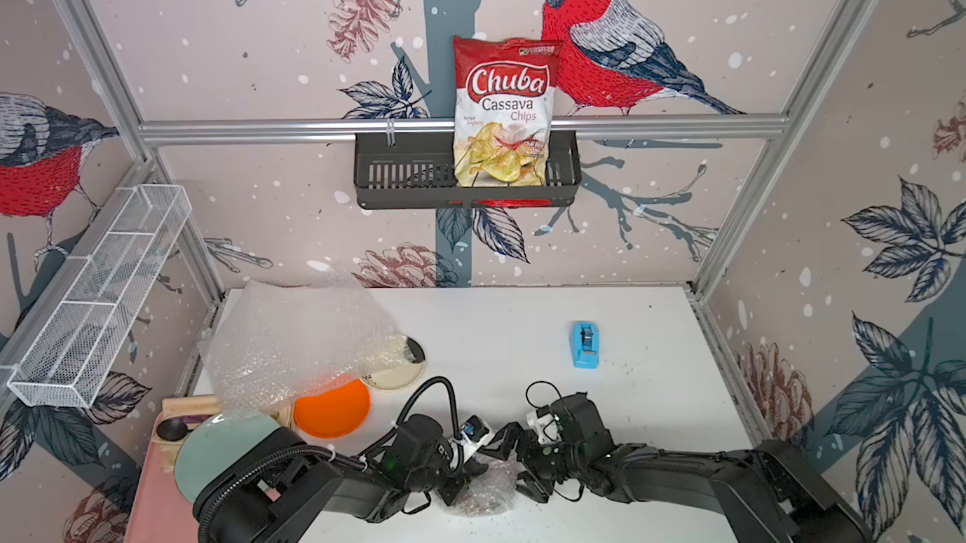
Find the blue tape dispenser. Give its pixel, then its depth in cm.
(587, 340), 108.4 cm
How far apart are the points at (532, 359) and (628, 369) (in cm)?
20.3
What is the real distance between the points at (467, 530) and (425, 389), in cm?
29.1
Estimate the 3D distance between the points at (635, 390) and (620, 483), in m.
0.430
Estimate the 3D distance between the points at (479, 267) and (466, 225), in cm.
12.7
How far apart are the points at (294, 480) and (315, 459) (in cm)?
3.2
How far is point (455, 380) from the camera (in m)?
0.782
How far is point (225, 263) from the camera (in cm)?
121.3
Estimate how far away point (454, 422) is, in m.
0.800
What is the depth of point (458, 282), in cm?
126.0
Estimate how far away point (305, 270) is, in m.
1.226
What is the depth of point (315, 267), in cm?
122.8
